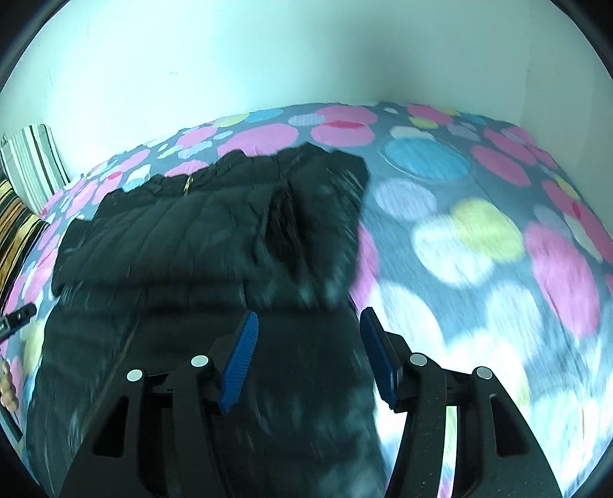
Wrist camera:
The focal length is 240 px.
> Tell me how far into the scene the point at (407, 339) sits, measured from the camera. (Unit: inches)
6.1 inches
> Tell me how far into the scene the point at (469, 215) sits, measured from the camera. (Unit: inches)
9.0 inches
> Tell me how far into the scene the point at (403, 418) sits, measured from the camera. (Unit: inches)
4.7 inches
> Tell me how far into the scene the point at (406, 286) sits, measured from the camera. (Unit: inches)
7.3 inches
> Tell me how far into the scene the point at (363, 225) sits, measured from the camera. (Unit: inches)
9.3 inches
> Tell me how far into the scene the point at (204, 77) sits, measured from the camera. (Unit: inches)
18.5 inches
